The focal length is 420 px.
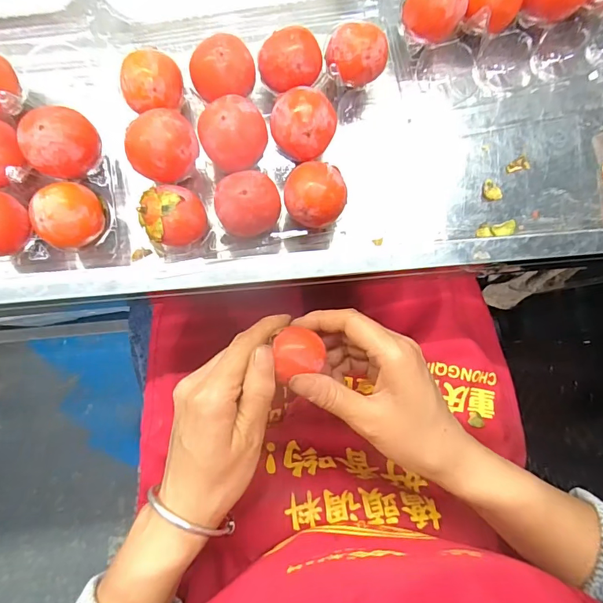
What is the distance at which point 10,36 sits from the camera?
27.7cm

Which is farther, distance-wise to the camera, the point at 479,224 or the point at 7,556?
the point at 7,556

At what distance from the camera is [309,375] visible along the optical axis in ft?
0.950

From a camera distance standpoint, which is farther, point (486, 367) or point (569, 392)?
point (569, 392)

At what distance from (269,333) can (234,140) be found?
0.427 feet

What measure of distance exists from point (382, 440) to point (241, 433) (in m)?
0.093

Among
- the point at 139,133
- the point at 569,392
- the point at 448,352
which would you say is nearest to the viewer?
the point at 139,133

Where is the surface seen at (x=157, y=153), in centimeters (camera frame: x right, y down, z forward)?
(-8.6, -8.9, 25.4)

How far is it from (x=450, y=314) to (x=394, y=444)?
170 millimetres

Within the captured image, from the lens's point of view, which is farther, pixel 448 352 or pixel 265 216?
pixel 448 352

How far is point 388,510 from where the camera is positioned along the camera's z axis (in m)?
0.339

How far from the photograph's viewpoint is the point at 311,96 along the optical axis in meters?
0.267

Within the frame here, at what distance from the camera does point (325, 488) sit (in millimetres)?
352

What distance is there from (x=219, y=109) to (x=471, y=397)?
1.101 feet

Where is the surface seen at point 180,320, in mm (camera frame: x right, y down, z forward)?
(-110, 17, 386)

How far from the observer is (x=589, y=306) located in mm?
821

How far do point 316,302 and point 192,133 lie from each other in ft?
0.768

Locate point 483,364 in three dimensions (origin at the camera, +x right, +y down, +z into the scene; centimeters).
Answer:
(17.5, 6.1, 40.8)

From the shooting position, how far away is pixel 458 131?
32.4 centimetres

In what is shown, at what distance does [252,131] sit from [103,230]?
4.54 inches

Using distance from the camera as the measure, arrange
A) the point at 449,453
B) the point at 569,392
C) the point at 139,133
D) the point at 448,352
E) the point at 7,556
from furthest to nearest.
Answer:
the point at 7,556, the point at 569,392, the point at 448,352, the point at 449,453, the point at 139,133

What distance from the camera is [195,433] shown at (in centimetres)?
26.5

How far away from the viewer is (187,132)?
0.854 feet
